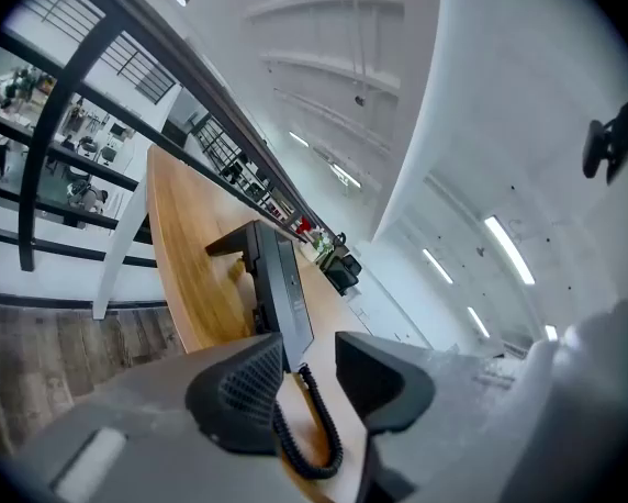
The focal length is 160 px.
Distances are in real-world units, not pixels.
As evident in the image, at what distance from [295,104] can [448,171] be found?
4.44m

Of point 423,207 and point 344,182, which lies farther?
point 344,182

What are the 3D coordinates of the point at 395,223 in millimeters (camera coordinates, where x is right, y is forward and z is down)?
(2626, 5029, -891)

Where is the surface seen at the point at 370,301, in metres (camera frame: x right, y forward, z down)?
(1.784, 5.014, 1.572)

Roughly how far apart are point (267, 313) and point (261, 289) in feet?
0.10

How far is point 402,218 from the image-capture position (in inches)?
180.19

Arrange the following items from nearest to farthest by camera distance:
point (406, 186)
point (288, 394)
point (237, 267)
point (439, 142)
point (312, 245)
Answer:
point (288, 394), point (237, 267), point (312, 245), point (439, 142), point (406, 186)

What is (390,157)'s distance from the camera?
167.4cm

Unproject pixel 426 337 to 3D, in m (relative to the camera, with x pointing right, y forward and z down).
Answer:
(3.617, 4.454, 2.753)

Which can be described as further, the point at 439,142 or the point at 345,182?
the point at 345,182

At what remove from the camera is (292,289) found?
24.7cm

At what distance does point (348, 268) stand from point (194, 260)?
2339mm

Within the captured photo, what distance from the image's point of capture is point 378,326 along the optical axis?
4.87 metres

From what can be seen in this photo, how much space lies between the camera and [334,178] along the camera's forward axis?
5.28 meters

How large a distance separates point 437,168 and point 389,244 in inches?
110.46

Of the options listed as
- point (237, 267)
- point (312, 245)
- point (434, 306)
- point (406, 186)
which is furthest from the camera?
point (434, 306)

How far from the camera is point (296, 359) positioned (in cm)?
18.6

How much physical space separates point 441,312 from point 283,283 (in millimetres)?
6212

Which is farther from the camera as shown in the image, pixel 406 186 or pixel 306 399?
pixel 406 186

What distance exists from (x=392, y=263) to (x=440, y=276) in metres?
1.67

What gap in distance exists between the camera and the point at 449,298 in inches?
175.05

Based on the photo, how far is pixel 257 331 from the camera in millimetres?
195

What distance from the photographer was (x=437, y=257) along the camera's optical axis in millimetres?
4443
